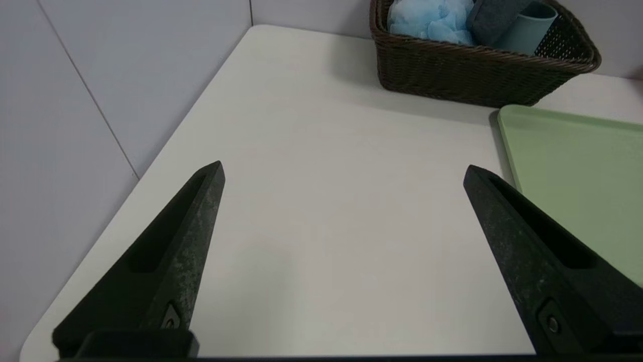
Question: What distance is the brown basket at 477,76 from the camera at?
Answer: roughly 17.0 in

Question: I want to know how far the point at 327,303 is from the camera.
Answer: roughly 11.1 in

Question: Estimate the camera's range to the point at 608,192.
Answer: roughly 14.9 in

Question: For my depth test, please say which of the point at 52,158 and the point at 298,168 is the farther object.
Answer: the point at 298,168

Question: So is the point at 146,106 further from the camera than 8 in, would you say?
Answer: yes

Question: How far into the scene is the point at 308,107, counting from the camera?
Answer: roughly 18.2 in

